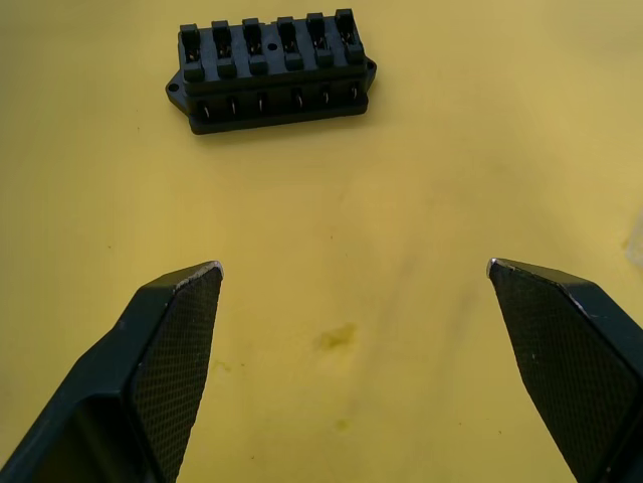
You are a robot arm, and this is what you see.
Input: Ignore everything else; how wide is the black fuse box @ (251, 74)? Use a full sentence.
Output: To grasp the black fuse box @ (251, 74), the gripper must open about 5.1 cm.
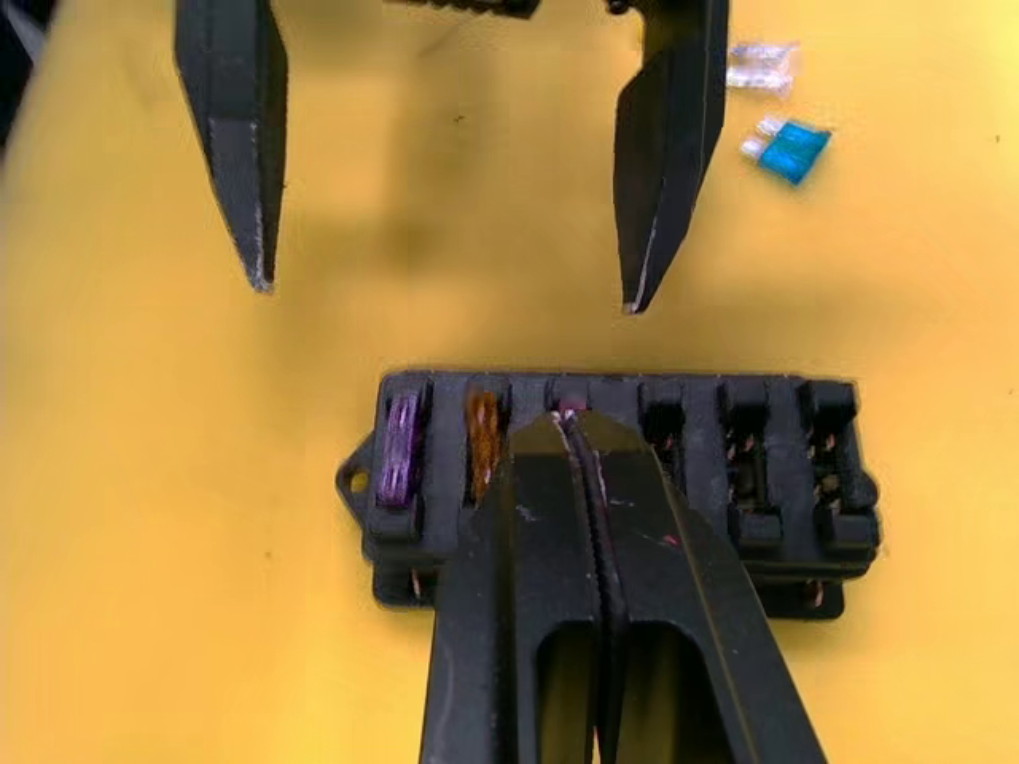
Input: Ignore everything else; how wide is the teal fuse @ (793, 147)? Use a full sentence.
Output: To grasp the teal fuse @ (793, 147), the gripper must open about 1.8 cm.
